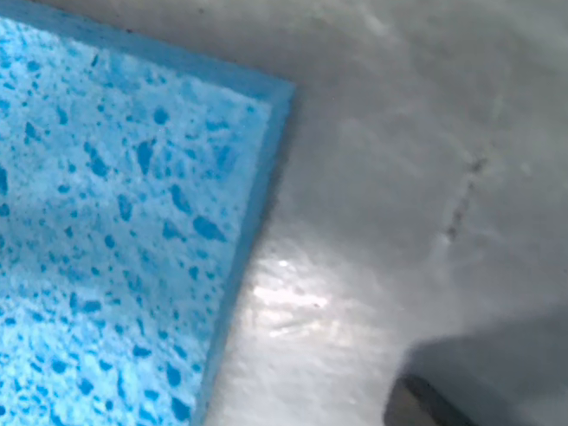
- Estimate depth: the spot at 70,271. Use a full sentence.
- From the look of it, the spot at 70,271 is 10.5 cm from the camera.
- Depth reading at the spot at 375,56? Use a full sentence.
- From the look of it, the spot at 375,56 is 9.7 cm from the camera.
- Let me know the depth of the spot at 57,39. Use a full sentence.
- In camera coordinates, the spot at 57,39 has a depth of 9.0 cm.
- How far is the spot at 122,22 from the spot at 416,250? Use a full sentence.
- A string stretched from the spot at 122,22 to the spot at 416,250 would measure 6.2 cm.
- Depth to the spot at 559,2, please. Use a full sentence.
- The spot at 559,2 appears at a camera distance of 9.0 cm.
